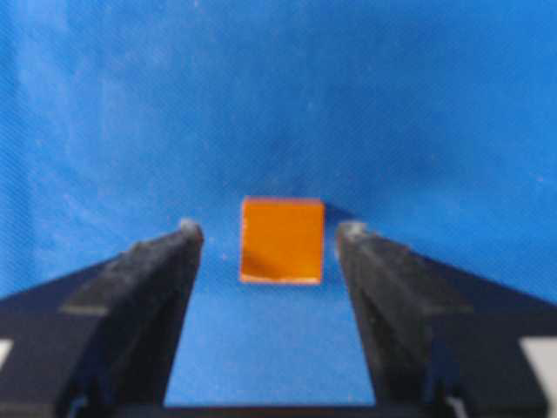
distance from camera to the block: 177 mm
